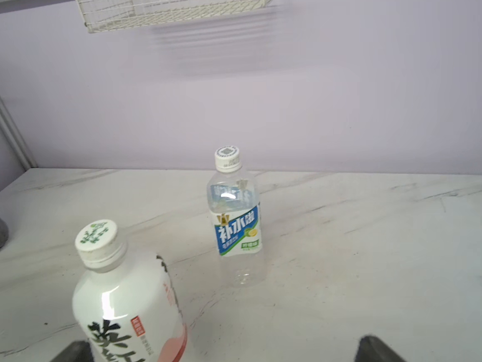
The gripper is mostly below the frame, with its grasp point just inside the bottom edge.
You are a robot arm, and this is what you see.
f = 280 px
Along the direction of approach, how far does the white bottle lie ahead of the tips? Use cm.
7.5 centimetres
Relative to the gripper, how far over to the left or right is the white bottle? Use cm.
Left 6.6 centimetres
